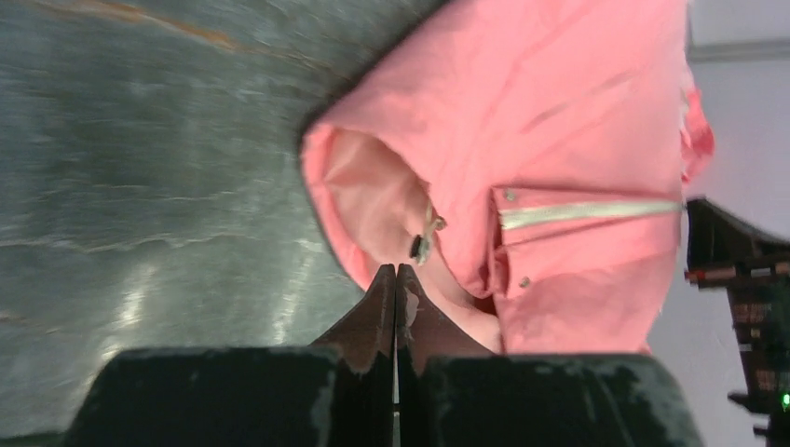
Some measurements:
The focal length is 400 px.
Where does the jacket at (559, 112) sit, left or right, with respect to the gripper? right
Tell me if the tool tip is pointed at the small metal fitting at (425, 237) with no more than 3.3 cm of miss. No
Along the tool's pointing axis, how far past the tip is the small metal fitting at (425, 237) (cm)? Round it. 7
